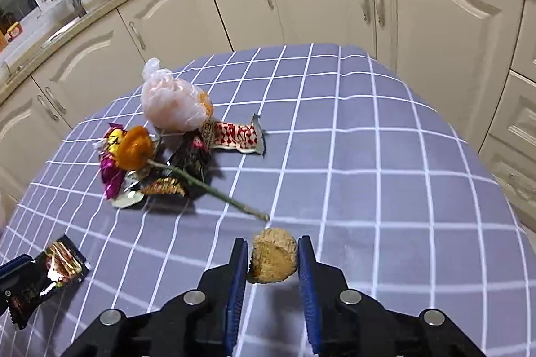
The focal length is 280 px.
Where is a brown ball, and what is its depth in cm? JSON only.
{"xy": [274, 260], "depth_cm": 11.3}
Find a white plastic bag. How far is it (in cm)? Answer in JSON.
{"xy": [174, 104], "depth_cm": 19.8}
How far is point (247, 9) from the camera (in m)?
1.02
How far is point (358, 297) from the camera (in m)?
0.08
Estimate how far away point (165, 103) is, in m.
0.20
